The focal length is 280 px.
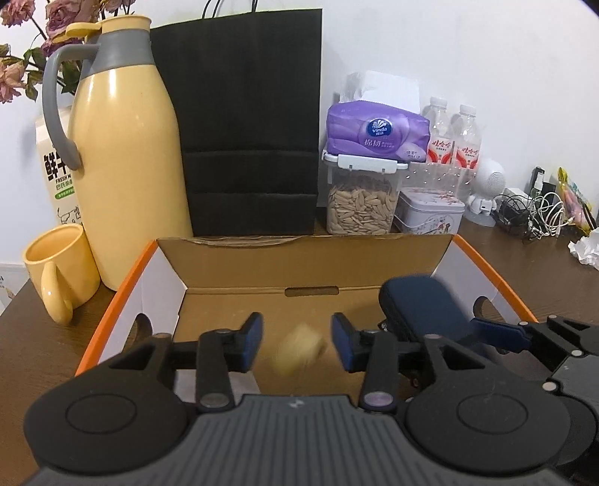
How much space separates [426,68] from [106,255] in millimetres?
567

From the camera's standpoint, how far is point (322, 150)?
0.38 m

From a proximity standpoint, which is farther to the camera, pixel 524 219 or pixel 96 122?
pixel 524 219

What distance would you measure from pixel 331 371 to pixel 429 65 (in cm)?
50.6

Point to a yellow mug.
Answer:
(56, 269)

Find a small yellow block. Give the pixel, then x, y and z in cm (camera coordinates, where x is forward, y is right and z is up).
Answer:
(298, 353), at (23.3, 0.1, -9.1)

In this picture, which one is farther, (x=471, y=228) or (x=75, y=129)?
(x=471, y=228)

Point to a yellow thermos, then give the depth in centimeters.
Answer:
(127, 157), 22.1 centimeters

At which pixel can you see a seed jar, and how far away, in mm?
[361,202], 374 mm

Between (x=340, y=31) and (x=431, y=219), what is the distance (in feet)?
1.13

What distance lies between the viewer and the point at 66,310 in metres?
0.21

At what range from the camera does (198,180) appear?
1.225 ft

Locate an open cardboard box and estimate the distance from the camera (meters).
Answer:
(262, 265), 0.280 meters

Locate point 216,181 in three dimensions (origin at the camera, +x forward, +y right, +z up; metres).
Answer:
(0.376, -0.115, 0.096)

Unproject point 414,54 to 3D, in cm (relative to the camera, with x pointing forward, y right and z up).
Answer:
(37.0, 20.6, 34.3)

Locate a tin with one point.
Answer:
[431,215]

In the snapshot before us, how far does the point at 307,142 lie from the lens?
1.143 ft

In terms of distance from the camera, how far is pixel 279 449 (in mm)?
44

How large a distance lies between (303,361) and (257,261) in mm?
108

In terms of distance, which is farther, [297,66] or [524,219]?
[524,219]

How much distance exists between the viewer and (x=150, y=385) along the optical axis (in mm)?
59

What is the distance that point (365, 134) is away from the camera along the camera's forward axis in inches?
12.77

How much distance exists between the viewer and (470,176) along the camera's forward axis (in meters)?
0.44
